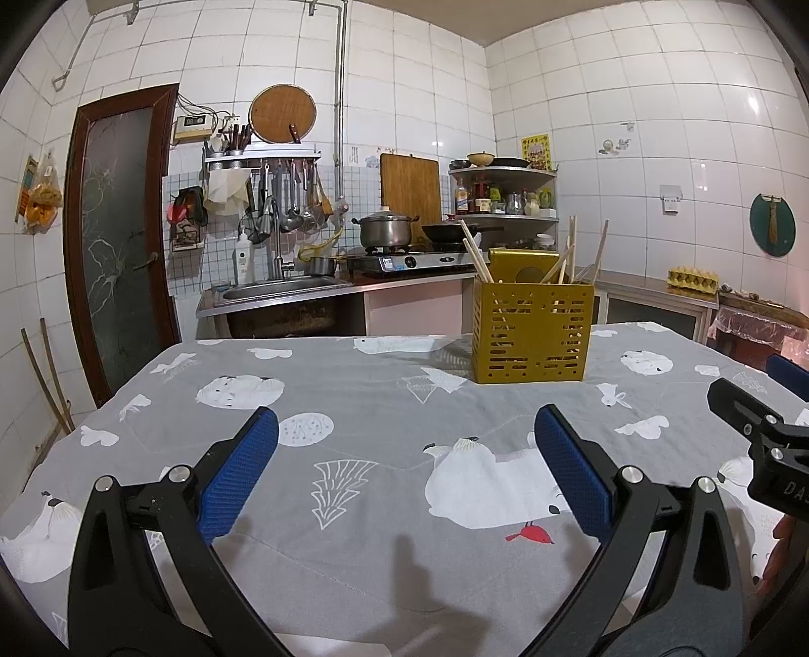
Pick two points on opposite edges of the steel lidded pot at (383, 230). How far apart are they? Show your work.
Physical size ≈ 23.7 cm
Edges: (360, 229), (410, 228)
Apparent size = √((410 − 360)² + (229 − 228)²) = 50 px
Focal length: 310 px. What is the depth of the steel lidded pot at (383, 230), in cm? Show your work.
Distance from the camera = focal length × physical size ÷ apparent size = 310 × 23.7 ÷ 50 = 146.9 cm
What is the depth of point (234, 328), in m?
1.03
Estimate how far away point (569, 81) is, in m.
1.47
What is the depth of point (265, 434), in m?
0.09
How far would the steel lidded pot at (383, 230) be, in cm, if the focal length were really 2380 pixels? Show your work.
Distance from the camera = focal length × physical size ÷ apparent size = 2380 × 23.7 ÷ 50 = 1128.1 cm
